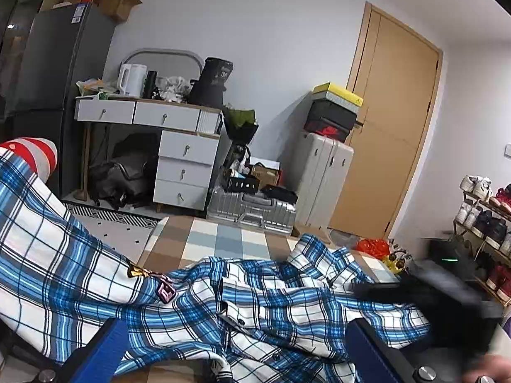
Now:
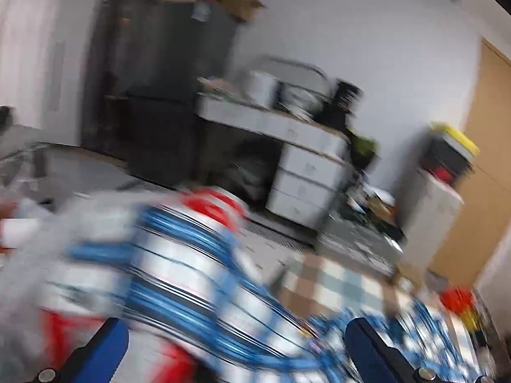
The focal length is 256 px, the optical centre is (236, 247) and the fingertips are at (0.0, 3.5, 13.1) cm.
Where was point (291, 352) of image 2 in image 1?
[124, 297]
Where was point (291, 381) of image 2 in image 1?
[136, 337]
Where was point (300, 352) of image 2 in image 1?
[141, 298]
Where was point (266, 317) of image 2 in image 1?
[69, 248]
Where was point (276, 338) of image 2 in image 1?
[93, 278]
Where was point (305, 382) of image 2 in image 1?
[159, 337]
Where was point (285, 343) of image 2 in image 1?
[111, 285]
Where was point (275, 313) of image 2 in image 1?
[86, 246]
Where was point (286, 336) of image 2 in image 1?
[111, 277]
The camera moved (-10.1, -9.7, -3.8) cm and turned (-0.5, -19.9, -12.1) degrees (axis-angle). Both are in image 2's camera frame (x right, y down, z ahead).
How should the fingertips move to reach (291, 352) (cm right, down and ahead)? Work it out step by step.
Match in image 1: (124, 297)
Lens distortion: too large to triangulate
Depth by eye ≈ 29.3 cm
Right of the camera ≈ 6.8 cm
Down from the camera ≈ 13.0 cm
From the fingertips = (right, down, depth) - fingertips = (6.8, 13.0, 29.3) - (0.0, 3.5, 13.1) = (6.8, 9.5, 16.2) cm
Is that point where the fingertips would close? no
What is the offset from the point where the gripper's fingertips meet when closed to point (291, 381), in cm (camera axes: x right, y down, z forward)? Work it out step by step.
Match in image 1: (136, 337)
Lens distortion: too large to triangulate
Depth by eye ≈ 30.1 cm
Right of the camera ≈ 7.3 cm
Down from the camera ≈ 17.8 cm
From the fingertips = (right, down, depth) - fingertips = (7.3, 17.8, 30.1) - (0.0, 3.5, 13.1) = (7.3, 14.3, 17.0) cm
Is that point where the fingertips would close? no
